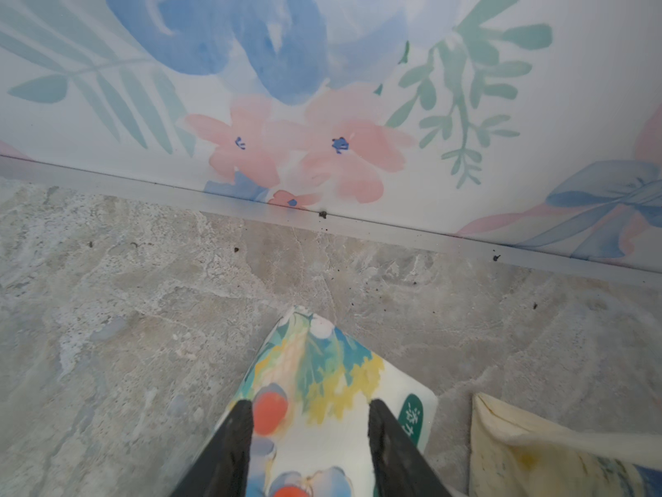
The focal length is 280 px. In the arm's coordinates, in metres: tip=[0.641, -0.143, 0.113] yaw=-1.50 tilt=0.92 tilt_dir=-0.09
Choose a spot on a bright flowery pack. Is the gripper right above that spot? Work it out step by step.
Bright flowery pack: at (320, 365)
Going straight down, the gripper lands at: (298, 406)
Gap right in the picture ≈ 0.009 m
Gap up in the picture ≈ 0.015 m
Picture right, in the arm's axes = (cos(yaw), sin(yaw)) = (cos(-1.50), sin(-1.50)) = (0.071, -0.997)
Picture up, in the arm's axes = (-sin(yaw), cos(yaw)) = (0.997, 0.071)
Move = gap right · picture right + gap up · picture up = 0.009 · (0.071, -0.997) + 0.015 · (0.997, 0.071) = (0.016, -0.008) m
Target = tip + move = (0.641, -0.143) + (0.016, -0.008) = (0.657, -0.151) m
Length of the move = √(0.016² + (-0.008)²) = 0.018 m
Lined up (within 0.02 m)? 0.018 < 0.02, so yes
